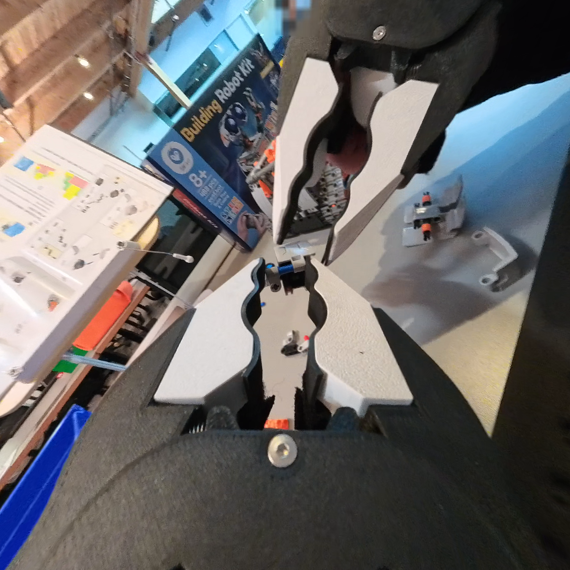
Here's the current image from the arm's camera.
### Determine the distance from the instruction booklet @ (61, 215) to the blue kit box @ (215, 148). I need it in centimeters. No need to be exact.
26 cm

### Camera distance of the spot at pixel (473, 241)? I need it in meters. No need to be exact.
0.19 m

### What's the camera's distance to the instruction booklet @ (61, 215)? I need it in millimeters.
360 mm

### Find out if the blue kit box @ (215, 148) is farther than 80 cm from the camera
Nope

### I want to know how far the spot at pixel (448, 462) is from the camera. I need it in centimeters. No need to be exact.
5 cm

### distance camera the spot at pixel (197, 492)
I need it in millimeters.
44 mm

